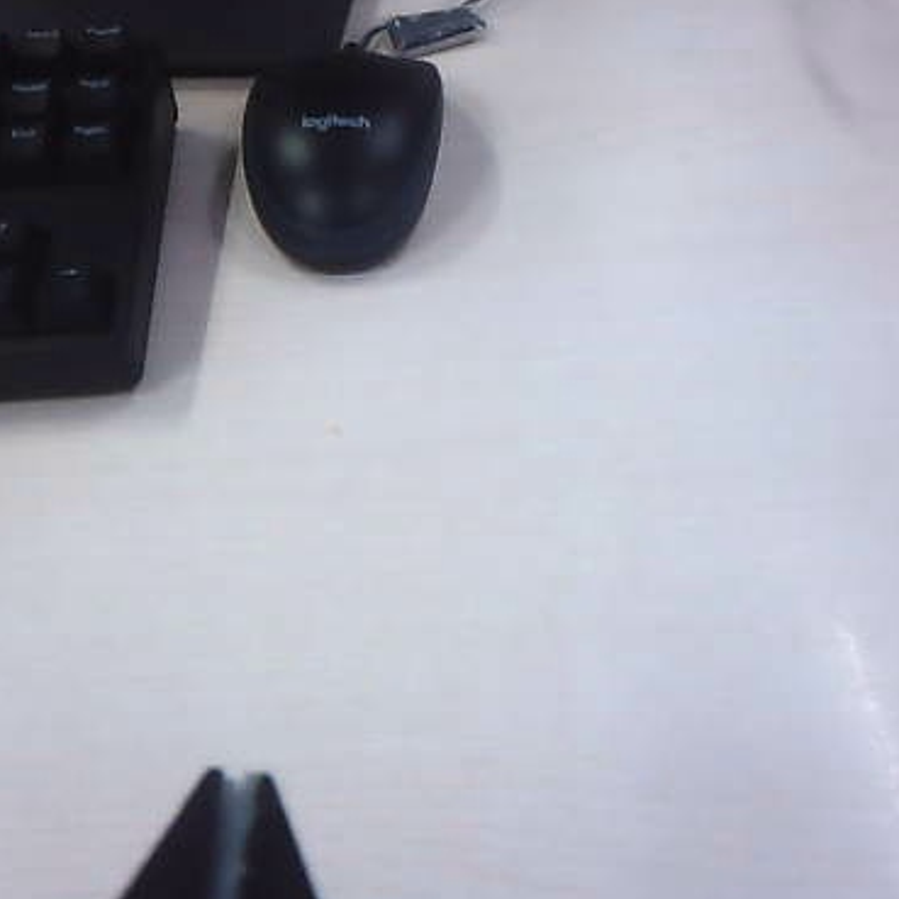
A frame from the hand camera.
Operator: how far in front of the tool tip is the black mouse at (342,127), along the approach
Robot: 0.248 m
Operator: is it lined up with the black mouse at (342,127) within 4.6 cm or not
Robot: yes
